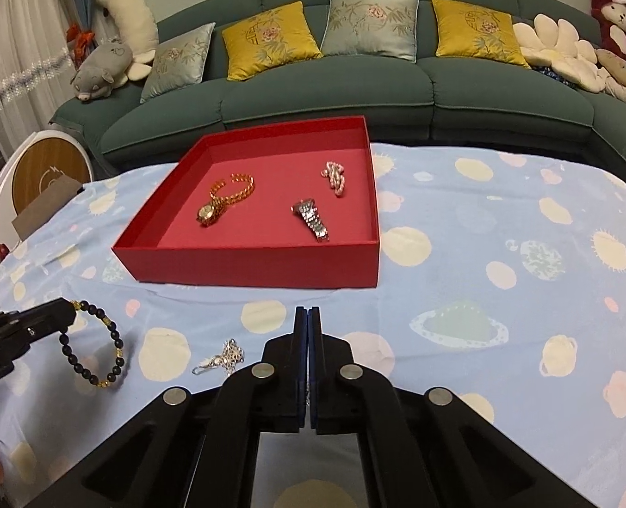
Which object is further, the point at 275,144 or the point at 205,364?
the point at 275,144

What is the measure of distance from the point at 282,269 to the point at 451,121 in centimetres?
81.4

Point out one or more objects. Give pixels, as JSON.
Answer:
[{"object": "silver chain", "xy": [224, 359]}]

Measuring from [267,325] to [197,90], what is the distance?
116.3 cm

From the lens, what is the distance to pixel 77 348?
20.1 centimetres

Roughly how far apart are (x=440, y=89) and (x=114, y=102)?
1462mm

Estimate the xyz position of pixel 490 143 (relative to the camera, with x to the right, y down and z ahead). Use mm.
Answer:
(614, -373, 788)

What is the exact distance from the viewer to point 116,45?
92.4 centimetres

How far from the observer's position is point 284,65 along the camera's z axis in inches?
38.81

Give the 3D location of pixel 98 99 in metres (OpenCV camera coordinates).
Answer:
(-1.057, -0.750, 0.947)

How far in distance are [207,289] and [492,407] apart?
237 mm

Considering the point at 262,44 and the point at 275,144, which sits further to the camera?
the point at 262,44

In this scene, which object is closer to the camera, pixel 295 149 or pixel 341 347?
pixel 341 347

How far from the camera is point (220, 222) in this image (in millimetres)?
303

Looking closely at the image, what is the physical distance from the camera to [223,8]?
105.6 centimetres

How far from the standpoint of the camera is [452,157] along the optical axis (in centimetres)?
32.6

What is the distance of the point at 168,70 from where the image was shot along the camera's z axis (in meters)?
1.058

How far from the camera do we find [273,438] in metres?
0.146
